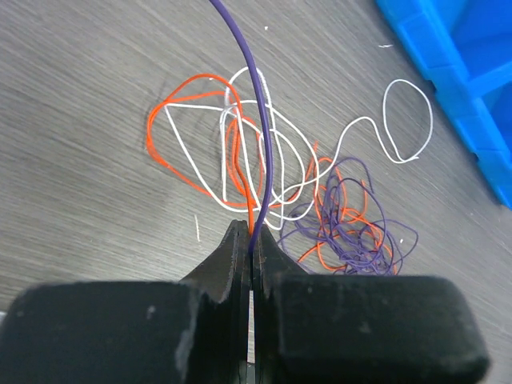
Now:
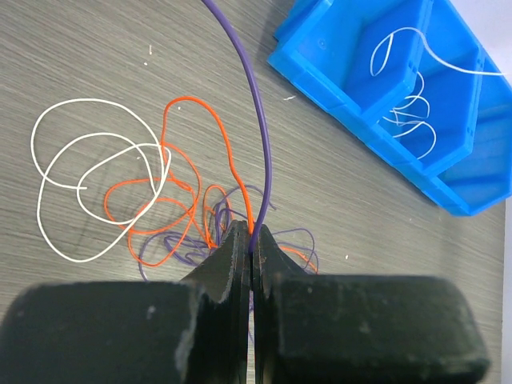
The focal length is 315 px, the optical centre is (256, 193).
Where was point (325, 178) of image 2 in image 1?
[400, 150]
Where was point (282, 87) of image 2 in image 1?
[380, 31]
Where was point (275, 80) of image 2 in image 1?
[375, 20]
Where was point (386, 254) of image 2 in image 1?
[438, 246]
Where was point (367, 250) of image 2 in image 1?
[422, 238]
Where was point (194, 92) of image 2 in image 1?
[286, 12]
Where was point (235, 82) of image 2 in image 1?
[332, 11]
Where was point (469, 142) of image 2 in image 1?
out of view
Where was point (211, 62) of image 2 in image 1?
out of view
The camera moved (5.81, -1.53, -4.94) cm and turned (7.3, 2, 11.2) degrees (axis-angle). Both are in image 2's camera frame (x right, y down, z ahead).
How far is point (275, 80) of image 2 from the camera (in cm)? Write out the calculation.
In image 1: (375, 20)
Lens distortion: small
Without the rotation = (375, 20) rotated by (-7.3, -2, -11.2) degrees = (326, 53)
Shift in x = 326 - 275 = 51 px
Pixels from centre = 326 - 256 = 70 px
Depth = (focal length * move right - pixels from centre * move ahead) / shift = (315 * 5.81 - 70 * (-4.94)) / 51 = (1830.15 - (-345.8)) / 51 = 2175.95 / 51 = 42.7 cm
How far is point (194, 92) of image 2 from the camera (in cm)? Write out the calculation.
In image 1: (286, 12)
Lens distortion: small
Without the rotation = (286, 12) rotated by (-7.3, -2, -11.2) degrees = (244, 61)
Shift in x = 244 - 194 = 50 px
Pixels from centre = 244 - 256 = -12 px
Depth = (focal length * move right - pixels from centre * move ahead) / shift = (315 * 5.81 - (-12) * (-4.94)) / 50 = (1830.15 - 59.28) / 50 = 1770.87 / 50 = 35.4 cm
